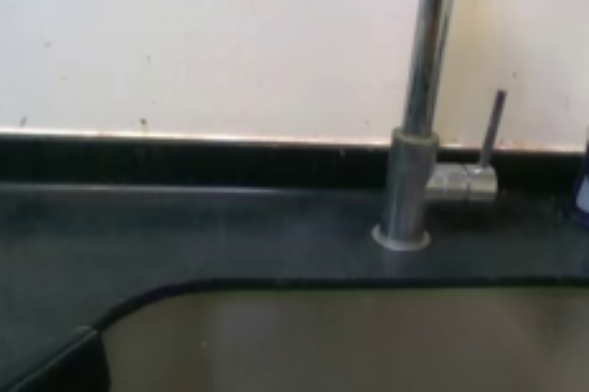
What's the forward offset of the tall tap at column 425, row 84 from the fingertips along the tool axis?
292 millimetres
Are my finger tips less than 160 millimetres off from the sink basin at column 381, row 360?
no
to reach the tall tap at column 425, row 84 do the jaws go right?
yes
